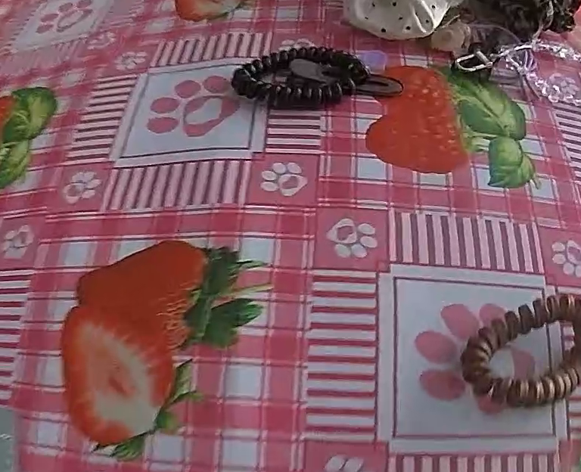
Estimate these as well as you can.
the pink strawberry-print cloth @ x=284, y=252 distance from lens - 188 millimeters
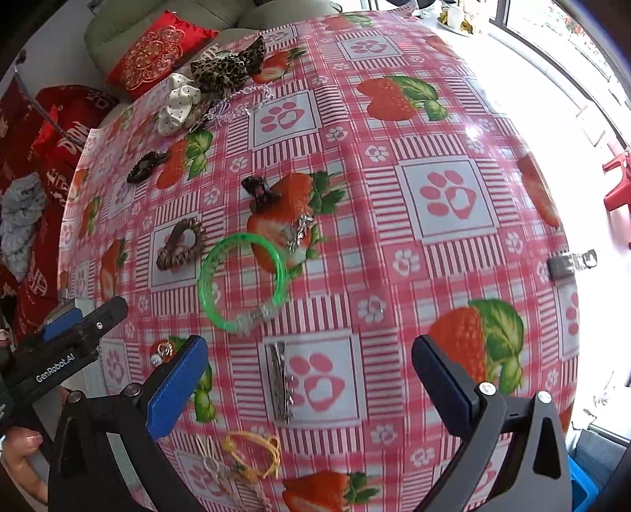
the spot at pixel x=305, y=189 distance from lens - 191 millimeters
